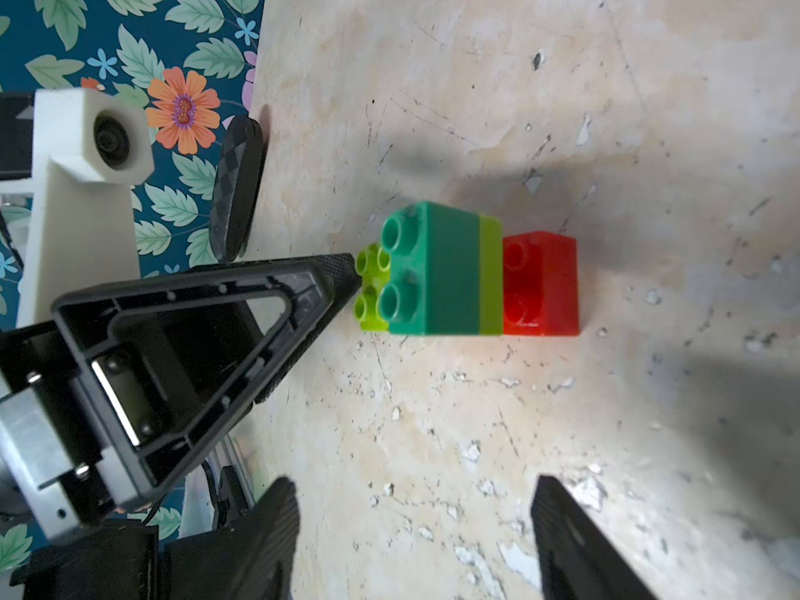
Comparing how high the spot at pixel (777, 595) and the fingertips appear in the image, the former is lower.
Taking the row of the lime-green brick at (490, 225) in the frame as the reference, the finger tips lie below it.
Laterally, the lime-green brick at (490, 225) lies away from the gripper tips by 1.0 in right.
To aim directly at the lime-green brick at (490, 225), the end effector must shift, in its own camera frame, up.
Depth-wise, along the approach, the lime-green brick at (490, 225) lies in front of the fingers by 1.9 in.
